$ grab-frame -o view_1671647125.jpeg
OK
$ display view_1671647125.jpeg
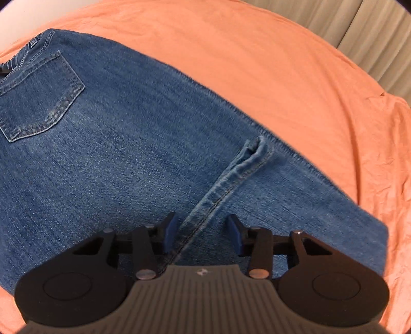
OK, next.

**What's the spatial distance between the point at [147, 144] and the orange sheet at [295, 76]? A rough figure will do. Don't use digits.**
Thirty centimetres.

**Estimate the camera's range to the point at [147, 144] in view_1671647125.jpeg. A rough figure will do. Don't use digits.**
Fifteen centimetres.

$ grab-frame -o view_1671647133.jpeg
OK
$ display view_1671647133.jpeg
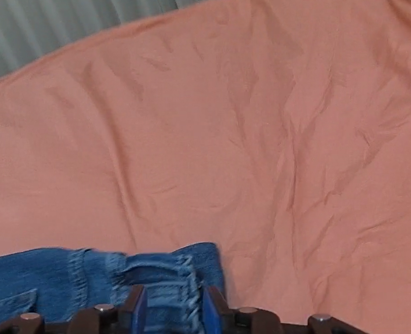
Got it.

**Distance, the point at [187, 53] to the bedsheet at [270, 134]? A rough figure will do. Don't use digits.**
Twenty-seven centimetres.

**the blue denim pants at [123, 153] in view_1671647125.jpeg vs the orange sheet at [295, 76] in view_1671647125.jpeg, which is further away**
The orange sheet.

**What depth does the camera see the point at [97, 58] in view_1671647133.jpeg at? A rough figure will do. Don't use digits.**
Sixty-eight centimetres.

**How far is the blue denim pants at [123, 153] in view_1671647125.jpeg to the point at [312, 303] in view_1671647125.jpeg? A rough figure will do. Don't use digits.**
Sixteen centimetres.

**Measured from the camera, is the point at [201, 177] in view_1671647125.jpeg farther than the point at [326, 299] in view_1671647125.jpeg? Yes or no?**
Yes.

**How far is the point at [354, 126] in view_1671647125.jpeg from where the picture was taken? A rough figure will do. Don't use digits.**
Twenty-six centimetres.

